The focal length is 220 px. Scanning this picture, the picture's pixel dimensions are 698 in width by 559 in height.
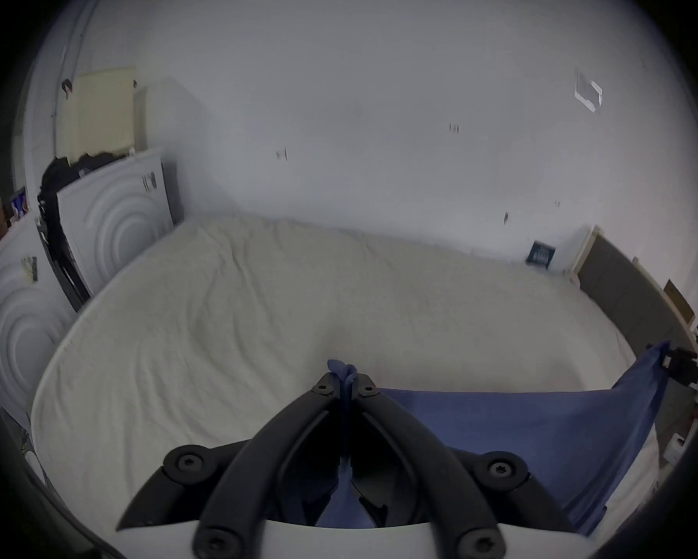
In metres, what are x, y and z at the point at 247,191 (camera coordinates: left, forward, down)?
(0.454, 0.876, -0.392)

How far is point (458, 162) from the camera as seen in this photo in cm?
70.4

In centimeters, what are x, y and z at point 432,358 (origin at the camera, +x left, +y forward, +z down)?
(-16.9, 41.1, 16.0)

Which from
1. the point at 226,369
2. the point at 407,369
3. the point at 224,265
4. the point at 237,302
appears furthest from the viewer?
the point at 224,265

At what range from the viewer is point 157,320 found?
1.227ft

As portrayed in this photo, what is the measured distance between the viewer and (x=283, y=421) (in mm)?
65

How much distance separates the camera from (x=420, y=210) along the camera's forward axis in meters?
0.840

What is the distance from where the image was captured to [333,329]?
1.461 feet

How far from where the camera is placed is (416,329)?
18.55 inches

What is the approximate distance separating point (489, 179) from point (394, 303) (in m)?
0.675

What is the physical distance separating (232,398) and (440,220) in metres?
0.910

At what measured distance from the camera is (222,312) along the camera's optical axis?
0.434 meters

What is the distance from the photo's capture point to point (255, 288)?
510 millimetres

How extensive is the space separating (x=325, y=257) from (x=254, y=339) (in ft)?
1.126

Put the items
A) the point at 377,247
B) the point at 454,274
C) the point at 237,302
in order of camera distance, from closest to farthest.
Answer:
the point at 237,302 < the point at 454,274 < the point at 377,247

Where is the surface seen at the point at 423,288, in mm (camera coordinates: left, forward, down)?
(-209, 597, 26)

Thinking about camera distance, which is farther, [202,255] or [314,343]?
[202,255]

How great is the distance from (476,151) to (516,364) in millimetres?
748

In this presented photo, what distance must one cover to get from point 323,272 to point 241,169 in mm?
650

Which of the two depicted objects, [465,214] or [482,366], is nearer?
[482,366]

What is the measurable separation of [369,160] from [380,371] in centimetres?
71.9

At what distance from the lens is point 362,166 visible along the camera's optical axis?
76.9cm

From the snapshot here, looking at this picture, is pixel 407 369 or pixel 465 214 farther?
pixel 465 214
